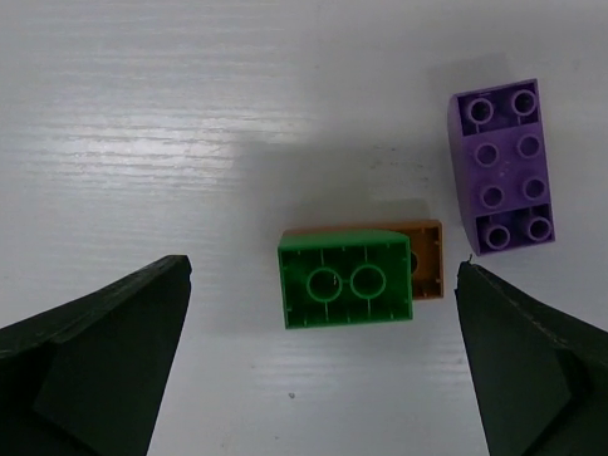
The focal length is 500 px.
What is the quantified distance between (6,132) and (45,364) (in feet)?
0.526

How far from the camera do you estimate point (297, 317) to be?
186 millimetres

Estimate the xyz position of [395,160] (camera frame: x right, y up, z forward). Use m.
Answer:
(0.038, 0.028, 0.201)

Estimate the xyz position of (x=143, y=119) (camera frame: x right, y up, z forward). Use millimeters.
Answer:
(-65, 44, 203)

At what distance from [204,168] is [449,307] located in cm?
12.0

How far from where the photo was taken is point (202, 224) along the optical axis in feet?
0.693

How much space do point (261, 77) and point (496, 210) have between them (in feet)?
0.348

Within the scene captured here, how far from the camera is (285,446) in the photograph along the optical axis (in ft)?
0.762

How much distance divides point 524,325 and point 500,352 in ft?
0.054

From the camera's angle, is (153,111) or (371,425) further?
(371,425)

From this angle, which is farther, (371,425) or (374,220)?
(371,425)

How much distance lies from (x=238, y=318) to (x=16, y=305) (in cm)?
9.6

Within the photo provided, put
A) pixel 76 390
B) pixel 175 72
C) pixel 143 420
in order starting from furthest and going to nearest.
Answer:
pixel 175 72 > pixel 143 420 > pixel 76 390

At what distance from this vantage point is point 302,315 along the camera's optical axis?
18.6 centimetres

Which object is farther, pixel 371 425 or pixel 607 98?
pixel 371 425

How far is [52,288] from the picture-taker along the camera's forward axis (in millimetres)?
221

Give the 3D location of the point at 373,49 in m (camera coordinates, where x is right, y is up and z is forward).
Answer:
(0.028, 0.071, 0.193)

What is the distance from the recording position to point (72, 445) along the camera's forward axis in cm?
9.1

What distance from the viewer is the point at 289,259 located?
0.183 m

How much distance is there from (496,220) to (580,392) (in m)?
0.126

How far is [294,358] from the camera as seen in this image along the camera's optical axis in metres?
0.222

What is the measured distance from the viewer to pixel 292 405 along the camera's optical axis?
22.7cm

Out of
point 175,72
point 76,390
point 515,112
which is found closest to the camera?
point 76,390
